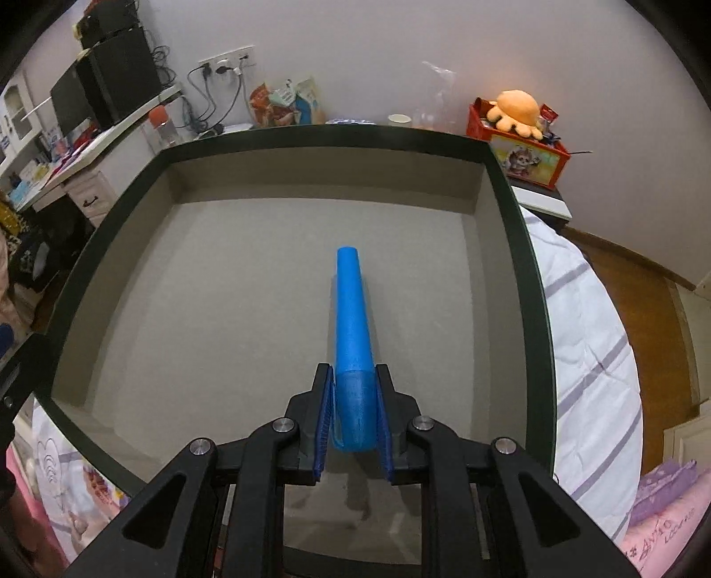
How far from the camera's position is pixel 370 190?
0.197m

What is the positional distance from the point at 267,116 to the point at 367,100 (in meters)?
0.359

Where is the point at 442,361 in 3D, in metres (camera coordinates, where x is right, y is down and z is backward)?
(0.048, 0.030, -0.137)

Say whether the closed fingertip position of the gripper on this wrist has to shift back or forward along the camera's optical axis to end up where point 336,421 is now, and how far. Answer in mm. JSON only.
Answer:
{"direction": "back", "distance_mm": 26}

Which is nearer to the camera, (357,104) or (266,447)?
(266,447)

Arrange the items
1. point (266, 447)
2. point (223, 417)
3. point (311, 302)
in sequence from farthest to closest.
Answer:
point (311, 302) → point (223, 417) → point (266, 447)

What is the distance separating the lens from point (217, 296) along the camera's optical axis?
163 millimetres

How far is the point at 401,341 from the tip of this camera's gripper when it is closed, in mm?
34

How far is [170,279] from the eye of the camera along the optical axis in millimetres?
173

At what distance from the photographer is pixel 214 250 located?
0.599ft

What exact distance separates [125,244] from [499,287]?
0.273 meters

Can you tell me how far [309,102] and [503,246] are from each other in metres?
0.876

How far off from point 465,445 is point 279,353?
4.13 inches

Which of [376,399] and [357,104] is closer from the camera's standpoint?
[376,399]

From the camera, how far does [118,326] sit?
15.6cm

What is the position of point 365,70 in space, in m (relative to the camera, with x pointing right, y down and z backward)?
(0.048, -0.790, -0.669)

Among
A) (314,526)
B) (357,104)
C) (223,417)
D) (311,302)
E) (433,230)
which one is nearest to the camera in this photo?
(314,526)

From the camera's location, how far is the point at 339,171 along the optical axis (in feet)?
0.627

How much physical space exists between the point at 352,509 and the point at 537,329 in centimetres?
11.5

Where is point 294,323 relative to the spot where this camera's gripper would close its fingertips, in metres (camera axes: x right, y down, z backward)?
(-0.033, -0.026, -0.023)

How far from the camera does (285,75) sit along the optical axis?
0.707 m

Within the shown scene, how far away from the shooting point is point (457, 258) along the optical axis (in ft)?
0.554

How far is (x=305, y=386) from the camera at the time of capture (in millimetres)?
134

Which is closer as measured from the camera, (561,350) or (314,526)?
(314,526)

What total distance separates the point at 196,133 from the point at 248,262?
1.191 metres

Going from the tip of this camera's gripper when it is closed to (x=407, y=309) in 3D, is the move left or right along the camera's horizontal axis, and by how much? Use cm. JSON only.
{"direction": "right", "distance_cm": 3.1}

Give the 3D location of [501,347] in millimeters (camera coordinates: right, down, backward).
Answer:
(76, 21, -123)
